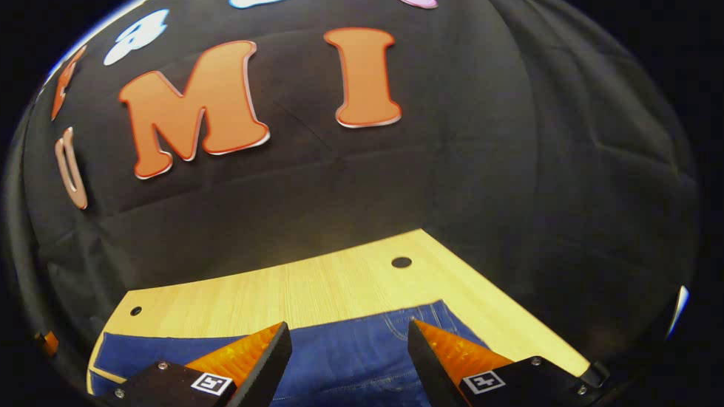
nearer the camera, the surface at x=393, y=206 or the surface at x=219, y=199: surface at x=219, y=199
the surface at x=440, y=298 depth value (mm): 445
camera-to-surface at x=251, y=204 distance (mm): 500
